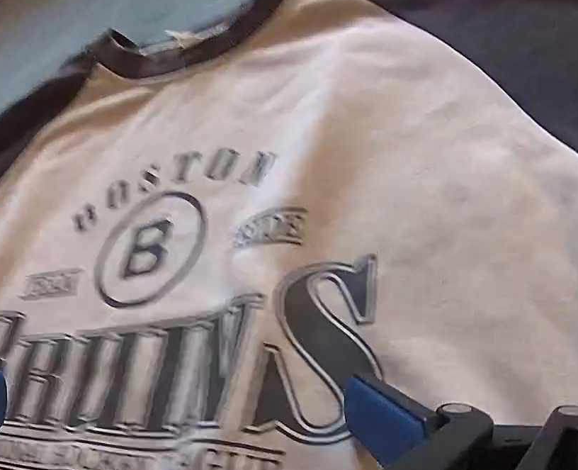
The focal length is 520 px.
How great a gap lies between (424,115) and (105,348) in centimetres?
16.6

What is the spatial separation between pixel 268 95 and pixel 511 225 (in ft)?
0.484

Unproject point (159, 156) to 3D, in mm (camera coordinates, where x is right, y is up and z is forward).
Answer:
(-69, 43, 277)

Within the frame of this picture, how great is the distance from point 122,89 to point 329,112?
0.172 metres

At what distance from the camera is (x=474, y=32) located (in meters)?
0.223

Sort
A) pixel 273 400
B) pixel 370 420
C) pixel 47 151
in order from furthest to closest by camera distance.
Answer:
pixel 47 151 → pixel 273 400 → pixel 370 420

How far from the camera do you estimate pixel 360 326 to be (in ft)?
0.558

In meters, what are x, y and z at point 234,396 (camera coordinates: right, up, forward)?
(-0.016, -0.051, 0.163)

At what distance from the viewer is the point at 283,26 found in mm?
288

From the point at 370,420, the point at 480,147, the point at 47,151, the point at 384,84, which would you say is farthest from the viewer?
the point at 47,151

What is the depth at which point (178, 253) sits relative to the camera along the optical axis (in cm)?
22.8

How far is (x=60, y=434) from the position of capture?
0.631 feet

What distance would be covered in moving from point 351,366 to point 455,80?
12.7cm

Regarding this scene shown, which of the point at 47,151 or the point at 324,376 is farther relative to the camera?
the point at 47,151

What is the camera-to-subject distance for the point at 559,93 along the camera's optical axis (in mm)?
184

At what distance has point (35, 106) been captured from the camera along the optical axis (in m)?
0.352

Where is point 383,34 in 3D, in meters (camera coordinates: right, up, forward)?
(0.050, 0.099, 0.248)

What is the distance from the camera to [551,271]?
0.148 metres

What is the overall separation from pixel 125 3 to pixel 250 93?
25.6 cm

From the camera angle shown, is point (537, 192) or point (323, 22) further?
point (323, 22)

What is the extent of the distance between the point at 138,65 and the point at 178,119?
0.257 feet

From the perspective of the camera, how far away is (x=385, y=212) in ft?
0.624

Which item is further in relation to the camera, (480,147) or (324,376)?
(480,147)
